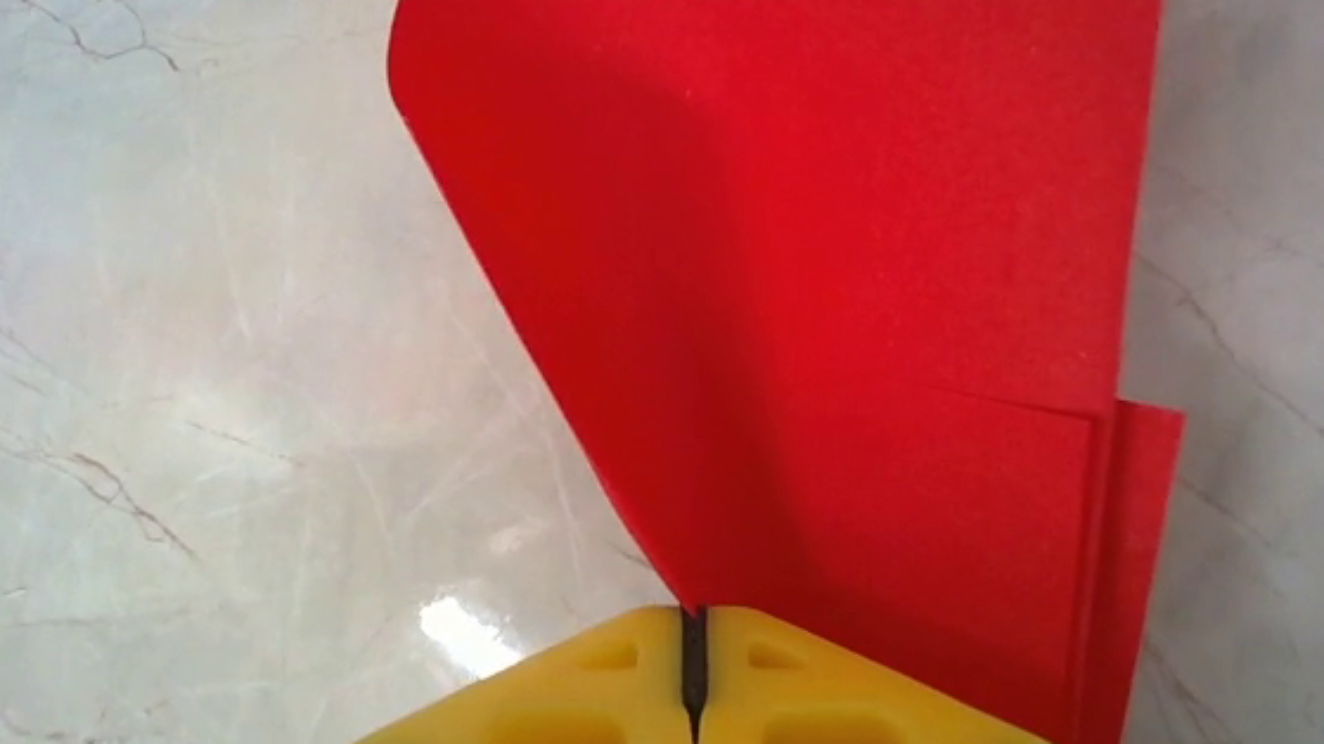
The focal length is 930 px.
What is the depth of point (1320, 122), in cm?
9.0
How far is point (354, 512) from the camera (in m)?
0.125
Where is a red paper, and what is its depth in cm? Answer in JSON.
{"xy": [775, 31], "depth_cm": 11.2}
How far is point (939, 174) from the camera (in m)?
0.101
